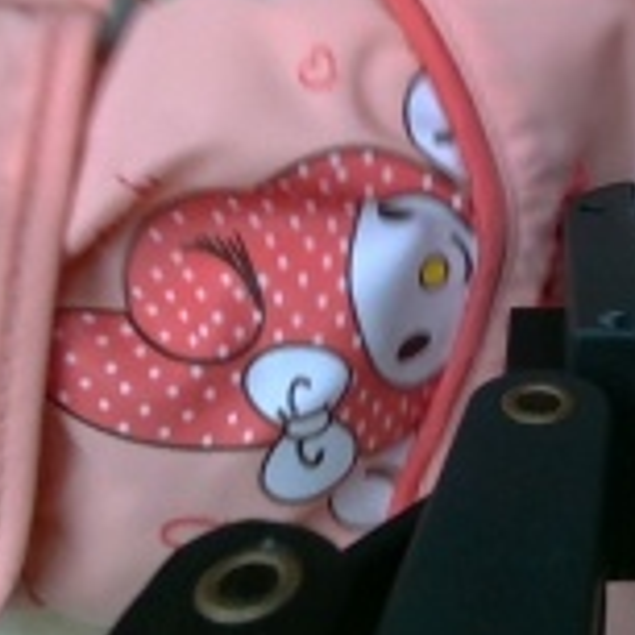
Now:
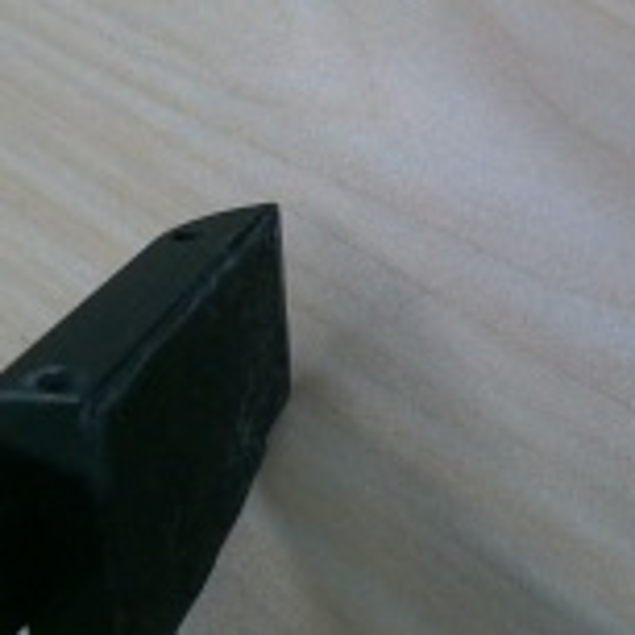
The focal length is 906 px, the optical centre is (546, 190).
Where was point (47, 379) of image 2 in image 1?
on the gripper
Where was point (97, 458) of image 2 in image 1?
on the gripper
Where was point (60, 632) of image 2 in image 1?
on the gripper
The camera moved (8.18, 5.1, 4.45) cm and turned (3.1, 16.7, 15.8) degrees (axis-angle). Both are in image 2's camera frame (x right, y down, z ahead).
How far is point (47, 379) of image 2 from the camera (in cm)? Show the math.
Match in image 1: it moves with the camera, so can't triangulate
Estimated depth ≈ 5.8 cm
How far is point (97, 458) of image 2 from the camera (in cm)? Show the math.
Match in image 1: it moves with the camera, so can't triangulate
Estimated depth ≈ 5.7 cm
